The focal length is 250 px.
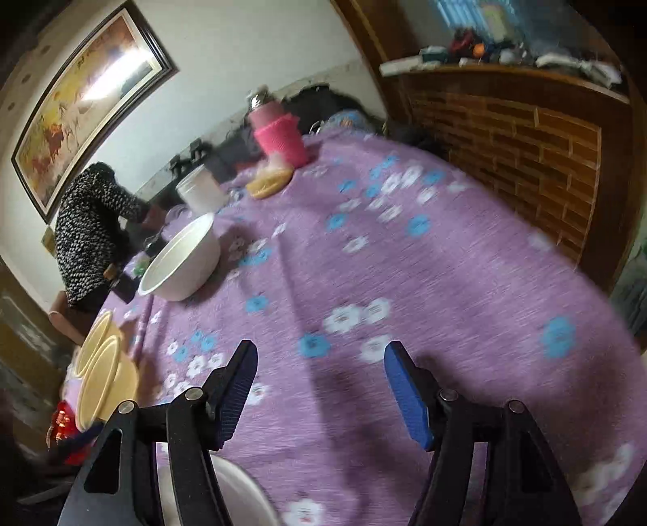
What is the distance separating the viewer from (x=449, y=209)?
0.638 feet

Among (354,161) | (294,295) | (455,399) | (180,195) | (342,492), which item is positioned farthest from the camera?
(180,195)

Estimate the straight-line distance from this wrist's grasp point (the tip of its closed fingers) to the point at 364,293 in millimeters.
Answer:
77

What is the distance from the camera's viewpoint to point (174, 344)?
266 mm

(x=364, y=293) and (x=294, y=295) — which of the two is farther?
(x=294, y=295)

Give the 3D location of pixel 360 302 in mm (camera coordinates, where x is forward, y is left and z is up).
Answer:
(190, -31, -17)

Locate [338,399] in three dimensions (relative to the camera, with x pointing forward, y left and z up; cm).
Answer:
(14.5, -1.2, -7.6)

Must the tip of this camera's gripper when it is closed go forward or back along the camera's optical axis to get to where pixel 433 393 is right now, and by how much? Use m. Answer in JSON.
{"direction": "back", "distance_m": 0.055}

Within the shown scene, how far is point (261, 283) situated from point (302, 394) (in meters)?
0.142

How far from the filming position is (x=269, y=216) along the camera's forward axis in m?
0.373

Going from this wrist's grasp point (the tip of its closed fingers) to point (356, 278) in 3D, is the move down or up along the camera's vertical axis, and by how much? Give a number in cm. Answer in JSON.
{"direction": "up", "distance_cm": 3.7}

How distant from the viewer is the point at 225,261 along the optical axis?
342 millimetres

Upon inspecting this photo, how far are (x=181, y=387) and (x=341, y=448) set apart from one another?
18.1 centimetres

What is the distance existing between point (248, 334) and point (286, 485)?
0.461 ft

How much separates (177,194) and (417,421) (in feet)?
5.625

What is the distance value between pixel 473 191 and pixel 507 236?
7.3 centimetres

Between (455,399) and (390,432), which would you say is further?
(390,432)

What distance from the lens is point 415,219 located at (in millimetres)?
211

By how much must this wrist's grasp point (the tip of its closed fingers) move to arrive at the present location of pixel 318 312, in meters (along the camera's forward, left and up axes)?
(0.074, 0.002, 0.009)

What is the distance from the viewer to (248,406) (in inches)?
6.64

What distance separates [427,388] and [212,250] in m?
0.294

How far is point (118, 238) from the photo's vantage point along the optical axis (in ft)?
2.408

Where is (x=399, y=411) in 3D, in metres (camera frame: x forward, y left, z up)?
(0.123, -0.046, -0.076)

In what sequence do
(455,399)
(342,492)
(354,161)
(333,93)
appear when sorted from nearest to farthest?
1. (455,399)
2. (342,492)
3. (354,161)
4. (333,93)

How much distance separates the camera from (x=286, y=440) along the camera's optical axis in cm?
13.9

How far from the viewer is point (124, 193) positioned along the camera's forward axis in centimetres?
74.5

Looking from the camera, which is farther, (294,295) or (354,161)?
(354,161)
